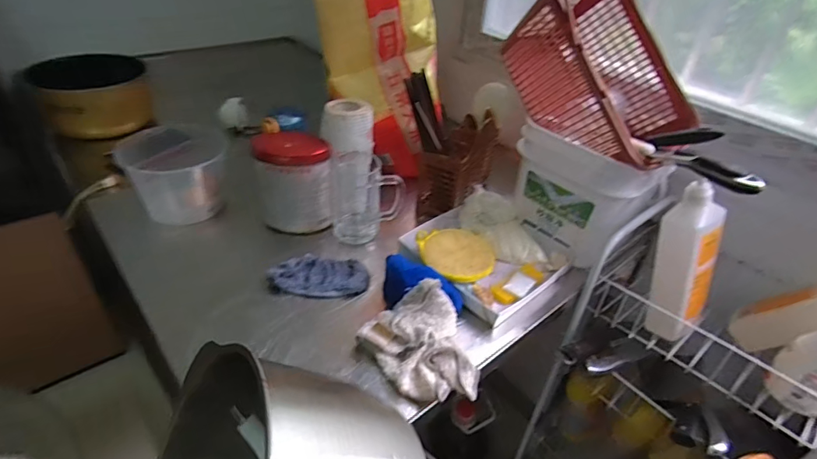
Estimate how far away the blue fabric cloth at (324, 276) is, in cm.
68.2
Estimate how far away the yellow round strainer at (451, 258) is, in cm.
68.7
